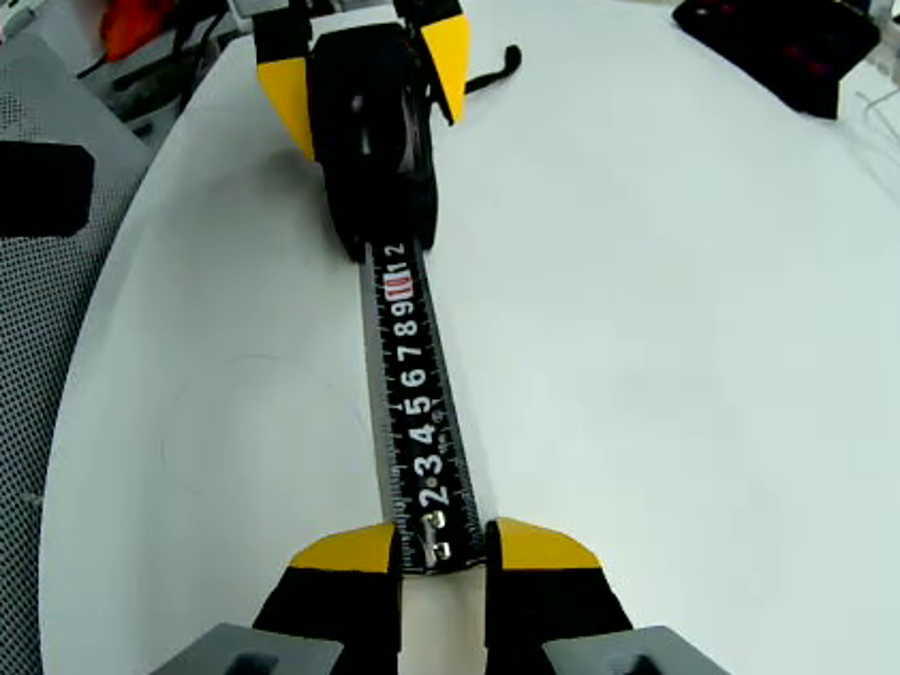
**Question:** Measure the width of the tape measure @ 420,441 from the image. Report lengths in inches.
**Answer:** About 1.0 inches

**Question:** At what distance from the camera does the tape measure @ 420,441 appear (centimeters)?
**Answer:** About 13.3 centimeters

